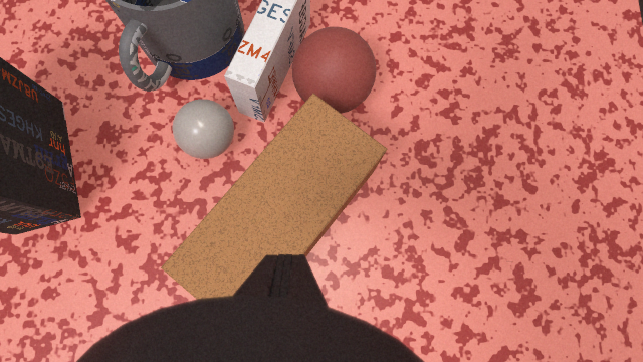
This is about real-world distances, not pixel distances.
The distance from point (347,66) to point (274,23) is 52 millimeters.
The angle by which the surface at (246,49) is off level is 0°.
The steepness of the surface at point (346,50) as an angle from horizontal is 12°.
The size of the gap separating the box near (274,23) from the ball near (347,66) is 7 millimeters.
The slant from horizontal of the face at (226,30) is 90°.
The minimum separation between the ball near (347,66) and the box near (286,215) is 5 millimeters.
